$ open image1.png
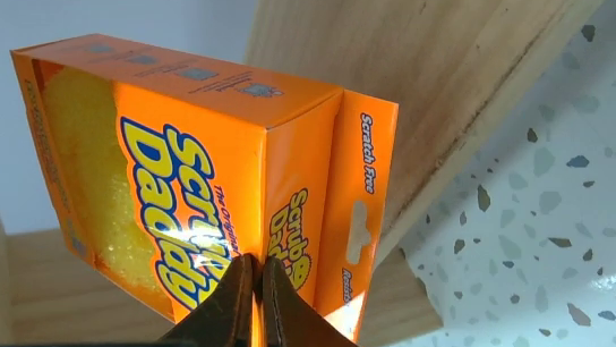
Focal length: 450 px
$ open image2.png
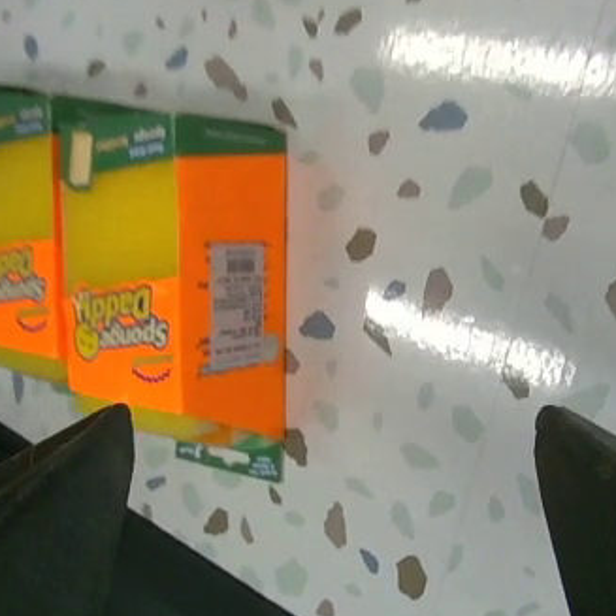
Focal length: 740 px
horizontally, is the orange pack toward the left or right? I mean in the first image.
Left.
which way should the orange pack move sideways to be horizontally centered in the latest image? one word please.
Right.
